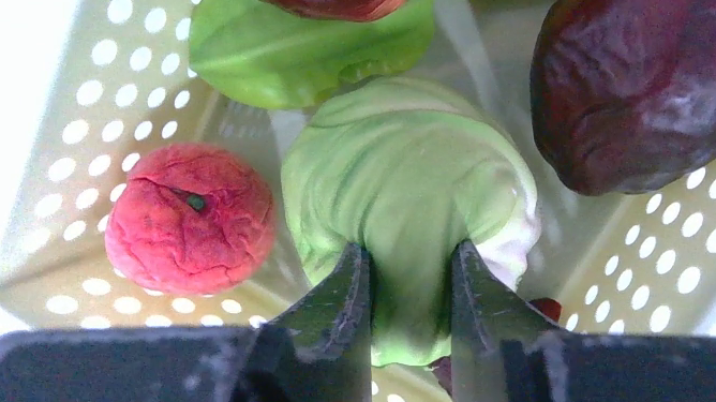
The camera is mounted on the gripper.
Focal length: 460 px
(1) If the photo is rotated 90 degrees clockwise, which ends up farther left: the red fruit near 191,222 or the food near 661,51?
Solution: the red fruit
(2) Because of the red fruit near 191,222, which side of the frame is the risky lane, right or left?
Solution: left
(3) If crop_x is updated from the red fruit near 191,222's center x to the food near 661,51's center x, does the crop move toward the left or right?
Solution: right
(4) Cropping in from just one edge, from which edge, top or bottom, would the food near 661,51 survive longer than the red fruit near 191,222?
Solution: bottom
